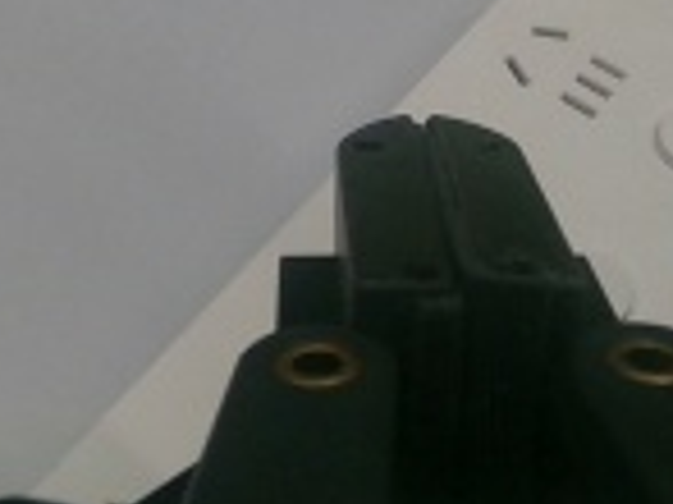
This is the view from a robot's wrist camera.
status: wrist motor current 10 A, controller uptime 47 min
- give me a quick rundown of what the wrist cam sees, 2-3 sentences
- A dark gripper with two fingers close together reaches up from the bottom of the frame, with brass-coloured rings near its base. Behind it is a white panel with narrow dark slots like a power outlet, running diagonally across the view. The upper left is a plain grey surface.
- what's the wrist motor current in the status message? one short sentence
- The wrist motor current is 10 A.
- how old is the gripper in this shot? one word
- Unknown
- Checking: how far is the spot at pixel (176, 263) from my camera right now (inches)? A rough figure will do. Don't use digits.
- Eight inches.
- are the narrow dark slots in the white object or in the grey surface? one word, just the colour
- White
